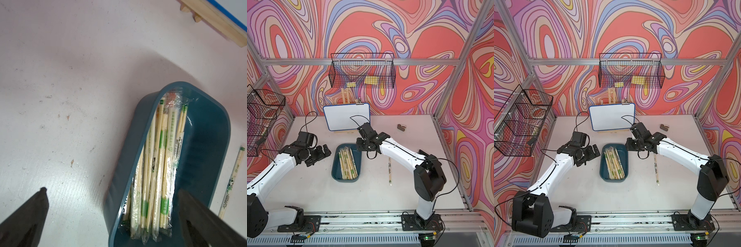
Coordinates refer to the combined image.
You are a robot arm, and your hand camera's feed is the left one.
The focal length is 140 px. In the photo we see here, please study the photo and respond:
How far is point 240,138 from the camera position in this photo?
0.38m

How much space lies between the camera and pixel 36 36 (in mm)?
160

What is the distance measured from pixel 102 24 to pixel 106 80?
0.242 ft

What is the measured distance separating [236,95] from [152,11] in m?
0.27

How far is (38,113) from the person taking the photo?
0.17m

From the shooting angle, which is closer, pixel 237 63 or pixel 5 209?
pixel 5 209

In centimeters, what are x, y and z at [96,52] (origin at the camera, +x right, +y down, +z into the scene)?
(-3.9, -9.5, 19.4)

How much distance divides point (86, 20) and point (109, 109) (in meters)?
0.12

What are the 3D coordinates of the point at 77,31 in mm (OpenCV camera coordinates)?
(-63, -116, 180)

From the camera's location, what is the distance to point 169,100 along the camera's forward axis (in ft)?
0.74

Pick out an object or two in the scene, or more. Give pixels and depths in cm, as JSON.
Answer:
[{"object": "storage box", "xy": [212, 132], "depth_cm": 26.5}]

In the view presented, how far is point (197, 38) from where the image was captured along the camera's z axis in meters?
0.28

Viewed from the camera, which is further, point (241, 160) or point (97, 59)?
point (241, 160)

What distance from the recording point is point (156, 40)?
23.5cm

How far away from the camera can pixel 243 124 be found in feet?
1.23

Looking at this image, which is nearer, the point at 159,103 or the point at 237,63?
the point at 159,103

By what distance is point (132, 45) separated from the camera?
217 mm

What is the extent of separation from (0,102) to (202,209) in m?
0.21
